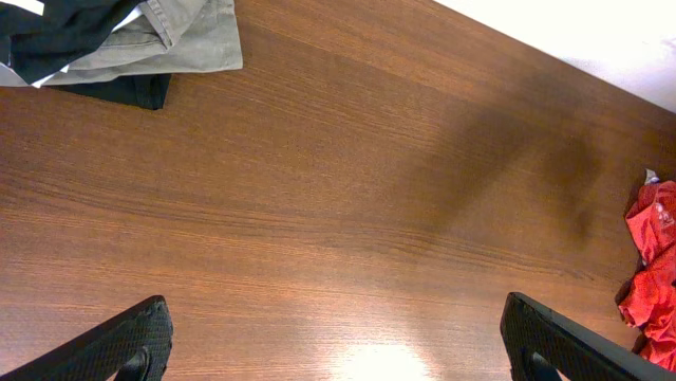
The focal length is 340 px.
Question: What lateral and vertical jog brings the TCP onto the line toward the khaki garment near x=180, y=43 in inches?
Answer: Move 7.1 inches to the left and 2.1 inches up.

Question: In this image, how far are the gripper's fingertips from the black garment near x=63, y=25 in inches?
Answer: Something like 15.0 inches.

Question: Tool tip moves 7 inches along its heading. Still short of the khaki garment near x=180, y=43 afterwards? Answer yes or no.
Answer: Yes.

